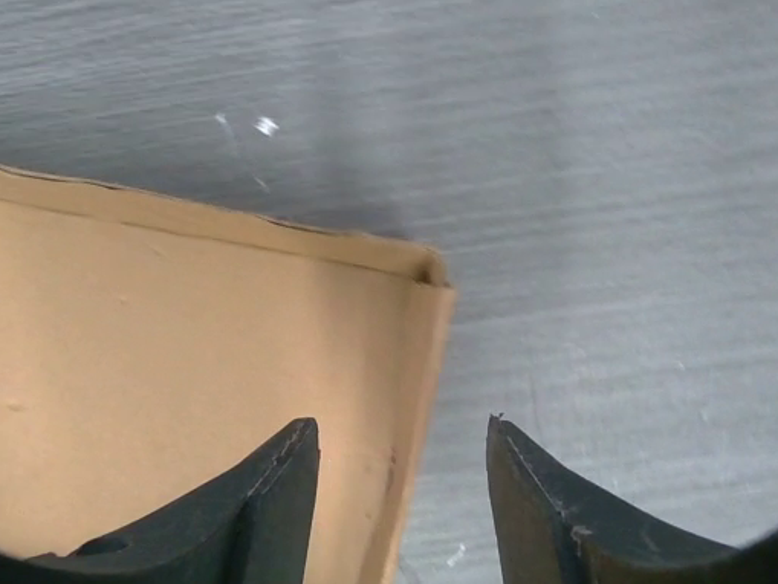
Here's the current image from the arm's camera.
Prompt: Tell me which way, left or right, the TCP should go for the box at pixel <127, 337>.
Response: Left.

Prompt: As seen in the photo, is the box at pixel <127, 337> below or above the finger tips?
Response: Above.

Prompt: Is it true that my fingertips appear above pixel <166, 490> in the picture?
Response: Yes.

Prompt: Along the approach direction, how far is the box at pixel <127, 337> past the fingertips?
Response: 9.6 cm.

